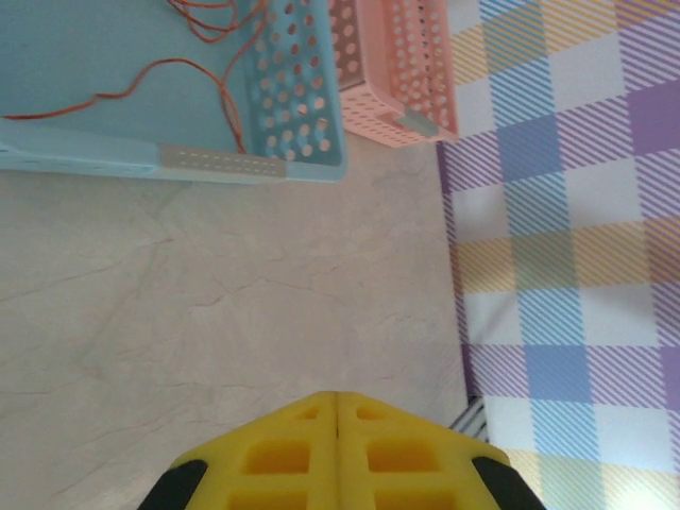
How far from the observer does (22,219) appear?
0.203m

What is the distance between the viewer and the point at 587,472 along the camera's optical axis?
0.626 meters

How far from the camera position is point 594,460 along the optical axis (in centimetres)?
61.9

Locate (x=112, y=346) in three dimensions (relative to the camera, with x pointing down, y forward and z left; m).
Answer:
(0.050, 0.230, 0.123)

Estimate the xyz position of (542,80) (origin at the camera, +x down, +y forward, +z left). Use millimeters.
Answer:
(-267, 627, -316)

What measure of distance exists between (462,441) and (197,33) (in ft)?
1.029

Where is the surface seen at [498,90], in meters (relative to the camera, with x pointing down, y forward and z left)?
(-0.266, 0.665, -0.264)

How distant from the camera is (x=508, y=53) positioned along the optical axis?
652mm

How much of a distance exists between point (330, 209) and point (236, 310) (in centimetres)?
15.2

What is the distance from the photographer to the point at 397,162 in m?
0.537

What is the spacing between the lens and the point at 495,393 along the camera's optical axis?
2.282 feet

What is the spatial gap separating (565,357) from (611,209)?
0.228 meters

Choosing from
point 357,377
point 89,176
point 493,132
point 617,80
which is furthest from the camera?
point 493,132

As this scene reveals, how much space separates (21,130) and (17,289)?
98mm

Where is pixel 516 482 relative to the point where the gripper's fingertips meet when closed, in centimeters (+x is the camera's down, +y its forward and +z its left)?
(-0.4, -3.6, -2.4)

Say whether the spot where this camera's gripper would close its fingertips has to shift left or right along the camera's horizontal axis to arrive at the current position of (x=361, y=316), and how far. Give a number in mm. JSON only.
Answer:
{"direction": "right", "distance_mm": 28}

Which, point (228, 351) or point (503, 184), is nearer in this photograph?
point (228, 351)

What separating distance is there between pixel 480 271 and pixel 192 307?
1.782 feet

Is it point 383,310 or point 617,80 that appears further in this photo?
point 617,80

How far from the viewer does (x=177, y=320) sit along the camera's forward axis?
0.868 feet

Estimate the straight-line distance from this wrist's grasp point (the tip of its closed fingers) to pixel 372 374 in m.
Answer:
0.359

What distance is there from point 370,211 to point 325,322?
0.147 m

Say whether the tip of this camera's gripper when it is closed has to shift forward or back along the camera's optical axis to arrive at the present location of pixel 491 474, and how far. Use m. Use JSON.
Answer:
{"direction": "back", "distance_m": 0.034}

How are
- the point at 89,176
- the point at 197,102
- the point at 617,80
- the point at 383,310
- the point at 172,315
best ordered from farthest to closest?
the point at 617,80, the point at 383,310, the point at 197,102, the point at 172,315, the point at 89,176

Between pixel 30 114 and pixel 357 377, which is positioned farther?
pixel 357 377

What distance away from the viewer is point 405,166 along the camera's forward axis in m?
0.554

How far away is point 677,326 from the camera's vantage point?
55.2 centimetres
